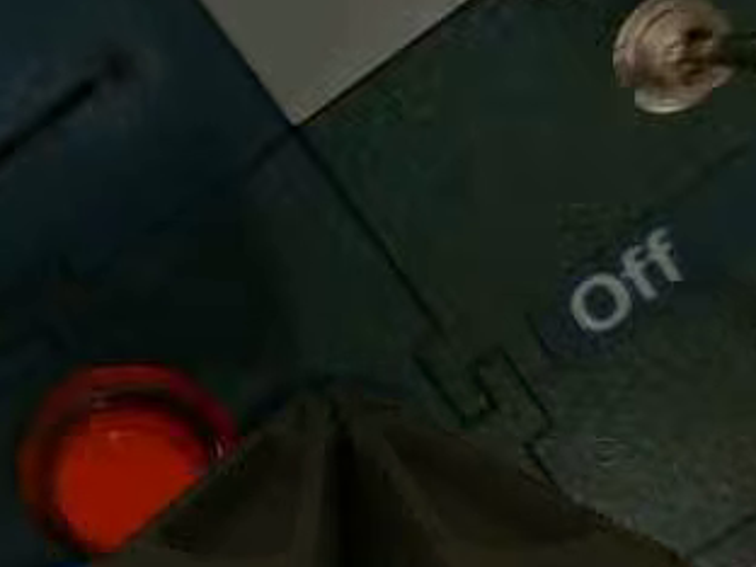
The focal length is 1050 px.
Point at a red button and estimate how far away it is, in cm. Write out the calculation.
Pixel: (119, 459)
Endpoints: (37, 514), (189, 375)
Apparent size = √((189 − 37)² + (514 − 375)²) = 206 px
Actual size ≈ 3.1 cm
Depth = focal length × actual size / apparent size = 1050 × 3.1 / 206 = 15.8 cm
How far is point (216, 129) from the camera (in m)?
0.15
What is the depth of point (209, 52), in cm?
14.5
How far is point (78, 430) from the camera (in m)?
0.15
